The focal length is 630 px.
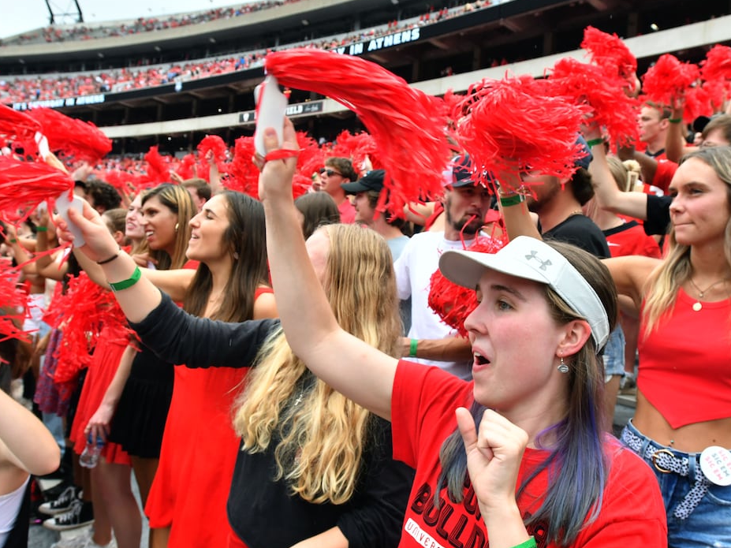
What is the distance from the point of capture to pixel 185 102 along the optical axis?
4085 cm

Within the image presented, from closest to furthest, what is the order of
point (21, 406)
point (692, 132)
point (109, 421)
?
point (21, 406), point (109, 421), point (692, 132)

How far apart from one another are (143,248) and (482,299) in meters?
3.13

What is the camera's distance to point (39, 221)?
4253mm

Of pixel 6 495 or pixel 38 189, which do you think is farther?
pixel 6 495

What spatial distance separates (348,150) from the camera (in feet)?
24.3

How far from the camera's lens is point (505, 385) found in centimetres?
129

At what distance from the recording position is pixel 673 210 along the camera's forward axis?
6.84ft

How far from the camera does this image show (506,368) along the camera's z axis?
1.30 metres

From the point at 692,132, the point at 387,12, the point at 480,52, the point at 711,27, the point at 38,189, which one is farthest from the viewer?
the point at 387,12

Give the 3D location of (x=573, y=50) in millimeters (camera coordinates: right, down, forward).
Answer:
(7901, -8479, 23044)

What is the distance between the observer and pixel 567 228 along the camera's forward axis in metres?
2.61

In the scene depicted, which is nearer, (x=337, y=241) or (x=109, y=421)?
(x=337, y=241)

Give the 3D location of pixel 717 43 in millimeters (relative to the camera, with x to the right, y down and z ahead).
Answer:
(10583, -6915, 17878)

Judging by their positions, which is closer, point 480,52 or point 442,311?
point 442,311

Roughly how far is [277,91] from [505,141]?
2.61 feet

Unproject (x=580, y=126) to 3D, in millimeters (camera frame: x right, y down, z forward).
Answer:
(833, -569, 2350)

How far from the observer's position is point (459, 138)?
182 cm

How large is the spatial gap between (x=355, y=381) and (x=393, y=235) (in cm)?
295

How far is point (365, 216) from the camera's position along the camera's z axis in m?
4.97

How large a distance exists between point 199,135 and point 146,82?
861 centimetres

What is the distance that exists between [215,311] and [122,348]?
105cm

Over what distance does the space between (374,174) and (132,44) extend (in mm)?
49583
